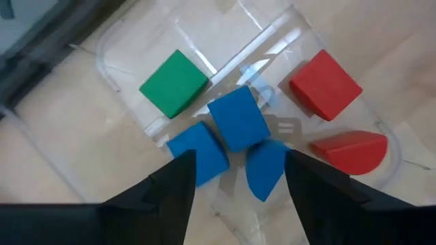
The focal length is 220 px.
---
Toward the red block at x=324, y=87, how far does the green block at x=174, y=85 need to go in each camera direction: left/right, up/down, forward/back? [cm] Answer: 10.1 centimeters right, then 0.3 centimeters down, then 0.7 centimeters back
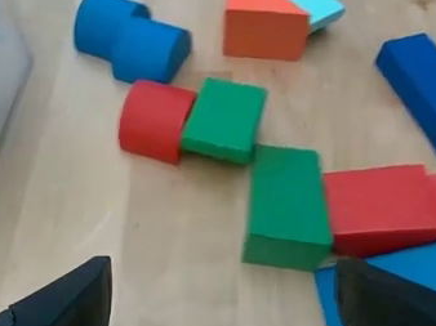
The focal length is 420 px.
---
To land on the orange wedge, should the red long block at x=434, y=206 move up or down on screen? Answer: up
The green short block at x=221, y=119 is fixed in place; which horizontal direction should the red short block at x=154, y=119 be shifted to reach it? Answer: right
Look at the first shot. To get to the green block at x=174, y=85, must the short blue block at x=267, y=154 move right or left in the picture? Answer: left
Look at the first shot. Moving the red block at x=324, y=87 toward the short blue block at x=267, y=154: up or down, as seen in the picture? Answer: down
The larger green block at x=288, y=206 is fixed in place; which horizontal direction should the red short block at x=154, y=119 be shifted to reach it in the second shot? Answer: right
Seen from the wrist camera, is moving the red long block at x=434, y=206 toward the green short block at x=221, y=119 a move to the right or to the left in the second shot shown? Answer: left
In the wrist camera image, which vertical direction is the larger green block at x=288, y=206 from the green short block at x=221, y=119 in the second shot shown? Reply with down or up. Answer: down
